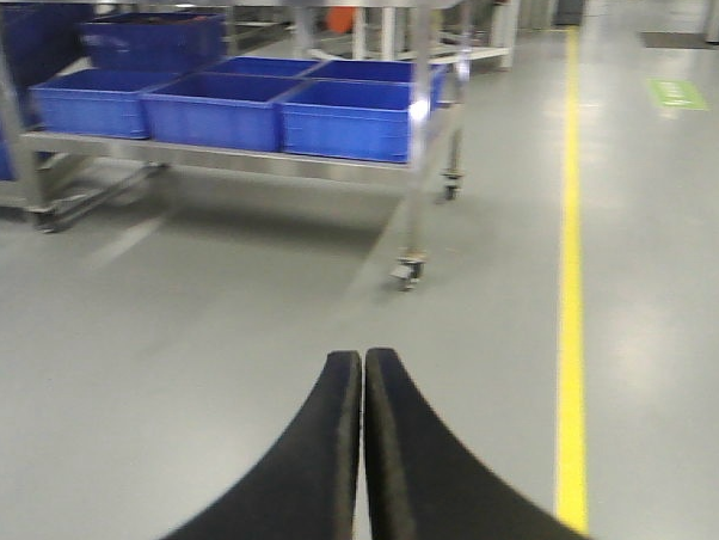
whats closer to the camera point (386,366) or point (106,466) Point (386,366)
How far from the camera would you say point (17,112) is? Around 2.10 m
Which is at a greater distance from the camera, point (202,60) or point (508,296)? Point (202,60)
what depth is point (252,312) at Around 1.80 m
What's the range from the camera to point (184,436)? Around 1.37 m
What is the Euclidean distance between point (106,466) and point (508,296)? Around 1.18 m
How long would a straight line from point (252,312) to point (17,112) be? Around 1.17 m
